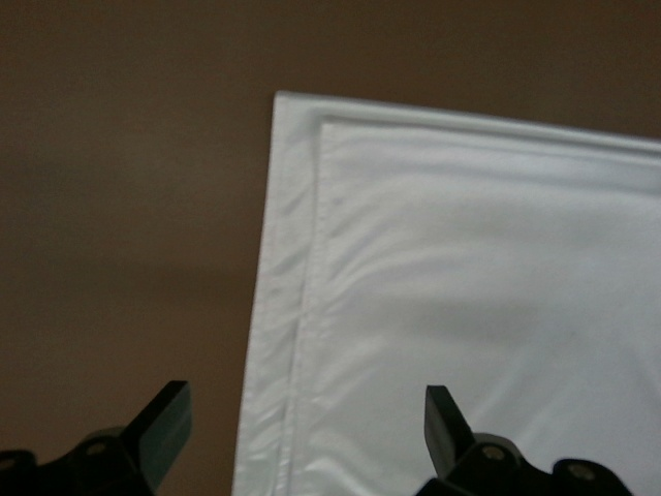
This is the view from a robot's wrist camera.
Could you estimate how far point column 458, row 279 is from the camera? No need to be exact.
35 centimetres
What's the distance to point column 212, row 146 from the camera position? No need to be exact.
34 centimetres
Give me the direct distance from point column 212, row 146 to point column 147, row 297. No need to be exact.
15 centimetres
